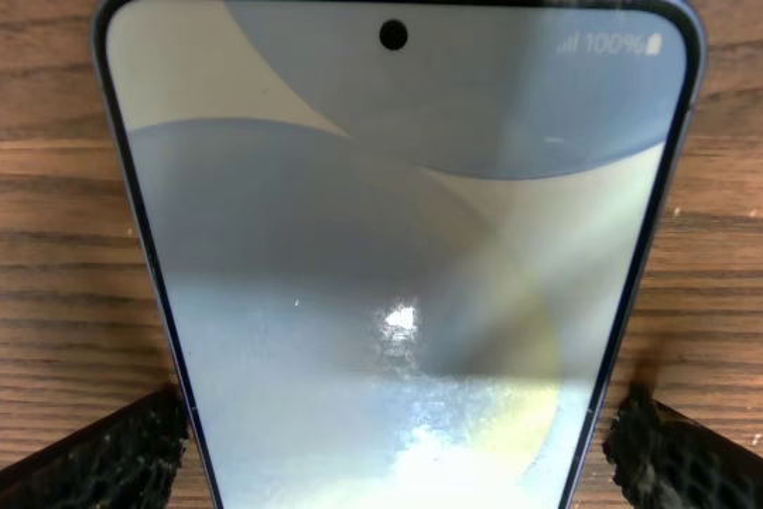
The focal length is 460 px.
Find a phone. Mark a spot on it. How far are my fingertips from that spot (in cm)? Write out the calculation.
Where the fingertips would meet: pixel (401, 418), depth: about 9.5 cm
Phone: pixel (397, 157), depth: about 6.7 cm
Forward = object depth - fingertip depth = 6.7 - 9.5 = -2.8 cm
Right of the fingertips: about 0.0 cm
Down from the fingertips: about -4.8 cm
Total distance = sqrt(forward^2 + right^2 + down^2) = sqrt((-2.8)^2 + 0.0^2 + (-4.8)^2) = 5.6 cm
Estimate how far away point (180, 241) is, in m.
0.076
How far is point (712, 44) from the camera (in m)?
0.062
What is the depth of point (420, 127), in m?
0.065
